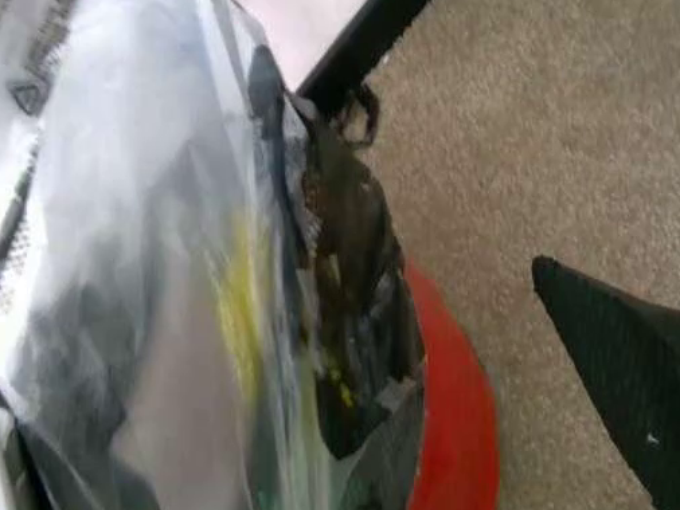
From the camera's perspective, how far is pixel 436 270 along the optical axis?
0.39 metres

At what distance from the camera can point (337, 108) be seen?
1.557ft

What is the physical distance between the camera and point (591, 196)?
0.35 m

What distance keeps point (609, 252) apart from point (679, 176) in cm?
5.7

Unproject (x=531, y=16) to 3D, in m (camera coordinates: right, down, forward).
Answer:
(0.164, -0.155, 0.393)

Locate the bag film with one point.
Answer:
[145, 273]

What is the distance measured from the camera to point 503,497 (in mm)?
342

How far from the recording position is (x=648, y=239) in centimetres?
32.5

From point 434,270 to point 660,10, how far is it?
0.22 m

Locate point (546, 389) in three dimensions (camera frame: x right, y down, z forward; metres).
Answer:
(0.154, 0.076, 0.340)

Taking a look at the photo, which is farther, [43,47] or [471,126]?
[471,126]

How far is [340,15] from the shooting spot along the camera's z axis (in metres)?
0.42

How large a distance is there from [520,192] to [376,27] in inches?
7.32

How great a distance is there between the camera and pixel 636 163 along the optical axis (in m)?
0.34

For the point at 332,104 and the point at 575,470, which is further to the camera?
the point at 332,104

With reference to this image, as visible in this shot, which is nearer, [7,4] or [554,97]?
[7,4]

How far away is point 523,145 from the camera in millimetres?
375

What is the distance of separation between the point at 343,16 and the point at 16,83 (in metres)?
0.28
